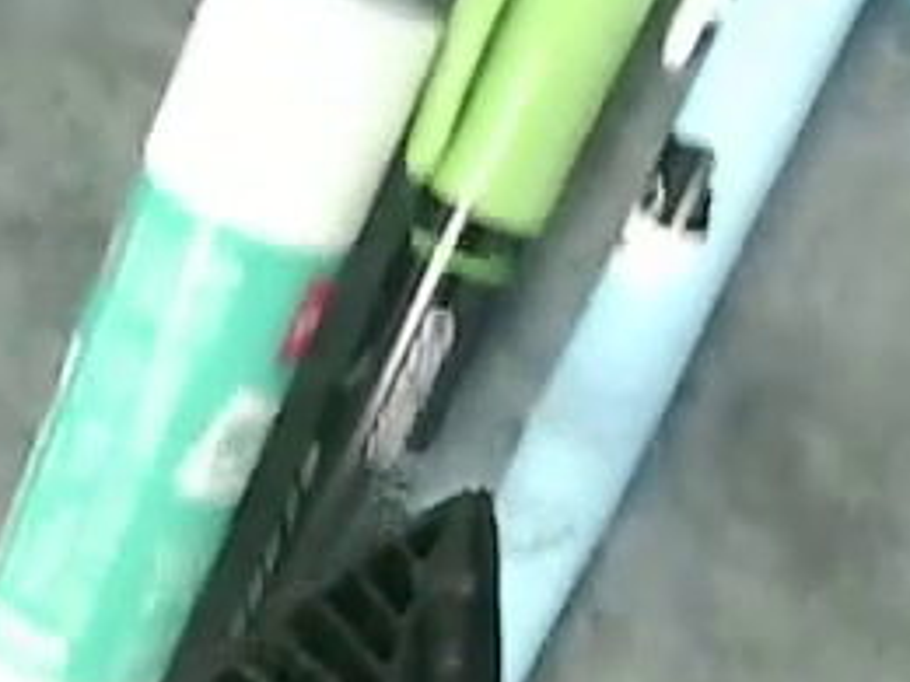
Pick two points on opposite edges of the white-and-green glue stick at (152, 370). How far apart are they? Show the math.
Actual size ≈ 1.9 cm
Edges: (72, 339), (274, 417)
Size in pixels = sqrt((274 - 72)^2 + (417 - 339)^2) = 217 px
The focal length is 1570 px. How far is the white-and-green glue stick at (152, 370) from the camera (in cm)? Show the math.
Depth = focal length * actual size / size in pixels = 1570 * 1.9 / 217 = 13.7 cm
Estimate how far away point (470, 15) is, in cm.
14.2
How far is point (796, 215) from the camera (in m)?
0.156
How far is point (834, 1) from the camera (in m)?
0.146
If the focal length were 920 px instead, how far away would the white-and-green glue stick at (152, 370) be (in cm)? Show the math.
Depth = focal length * actual size / size in pixels = 920 * 1.9 / 217 = 8.1 cm
